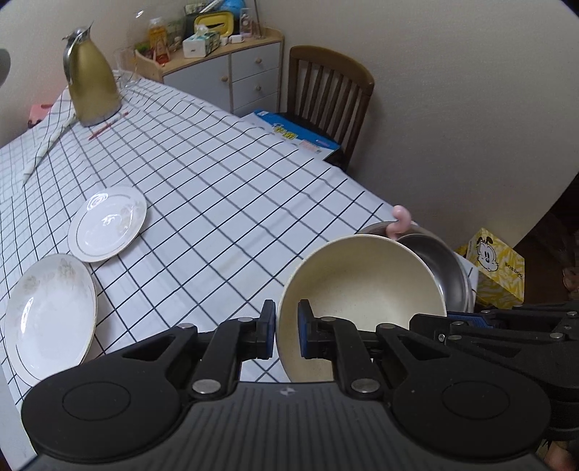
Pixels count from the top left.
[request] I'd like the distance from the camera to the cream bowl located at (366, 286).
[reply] 181 millimeters
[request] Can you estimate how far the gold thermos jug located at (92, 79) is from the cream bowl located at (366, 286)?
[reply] 787 millimeters
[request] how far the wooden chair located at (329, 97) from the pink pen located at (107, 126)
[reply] 876 millimeters
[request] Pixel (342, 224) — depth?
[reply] 417 millimeters
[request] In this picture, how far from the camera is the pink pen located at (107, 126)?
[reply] 558 millimeters
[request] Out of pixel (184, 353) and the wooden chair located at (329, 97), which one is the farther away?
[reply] The wooden chair located at (329, 97)
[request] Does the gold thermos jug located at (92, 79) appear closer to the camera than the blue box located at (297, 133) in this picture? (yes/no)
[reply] Yes
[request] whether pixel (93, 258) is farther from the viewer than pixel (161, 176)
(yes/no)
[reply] No
